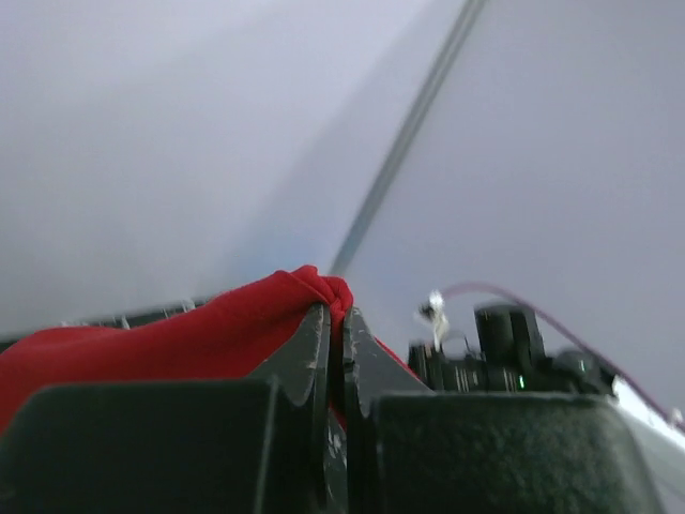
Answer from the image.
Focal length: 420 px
pixel (629, 212) depth (inches) ... 27.8
pixel (6, 229) camera range (inches) ... 22.1
pixel (668, 296) camera distance (inches) ... 26.9
